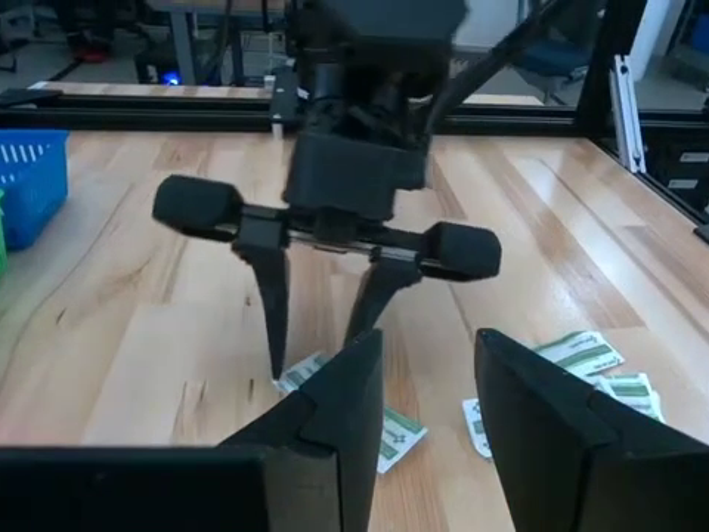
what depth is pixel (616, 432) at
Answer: 5.9 centimetres
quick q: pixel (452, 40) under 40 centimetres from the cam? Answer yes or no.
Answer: yes
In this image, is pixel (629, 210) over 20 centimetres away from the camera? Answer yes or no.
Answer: yes
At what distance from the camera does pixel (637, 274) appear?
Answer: 37.3 centimetres
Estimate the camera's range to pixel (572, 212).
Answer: 45.4 centimetres
